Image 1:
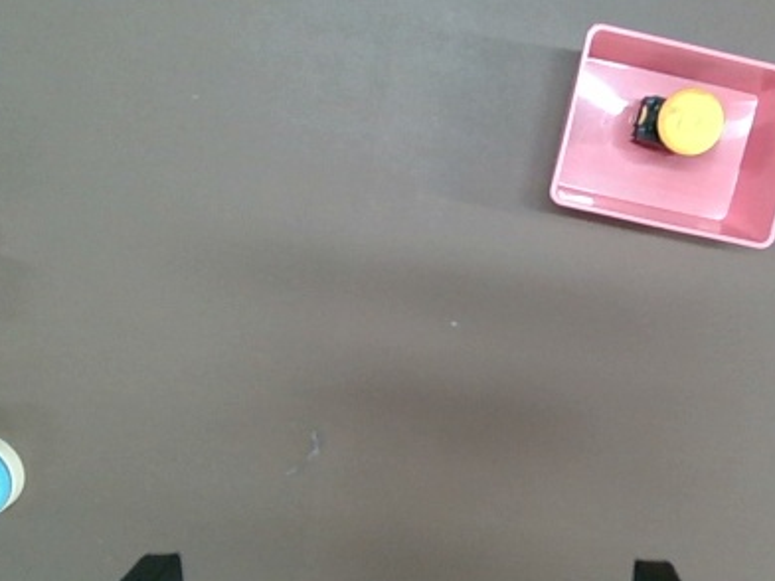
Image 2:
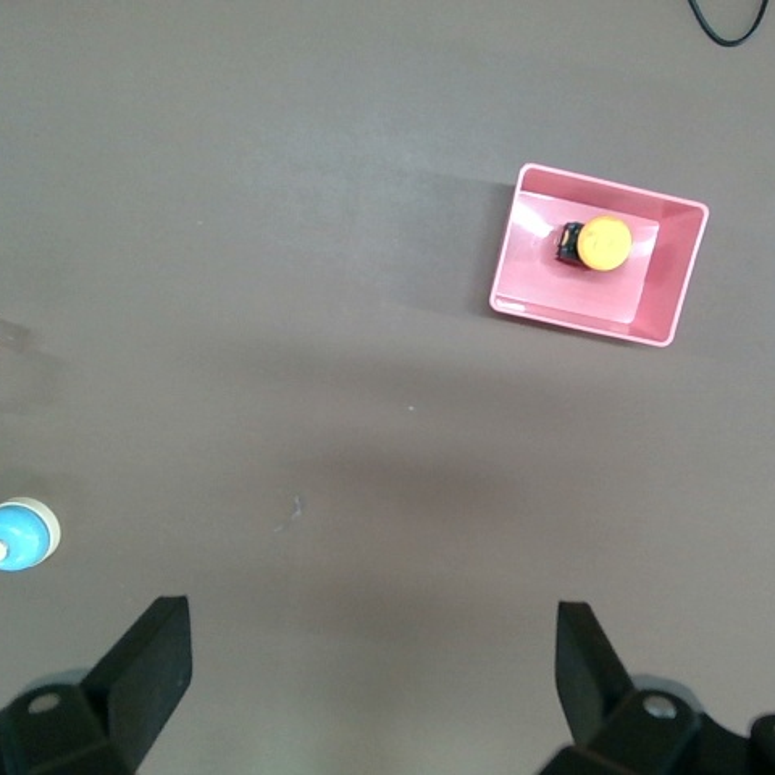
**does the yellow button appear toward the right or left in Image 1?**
Right

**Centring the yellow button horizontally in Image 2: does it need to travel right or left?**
Left

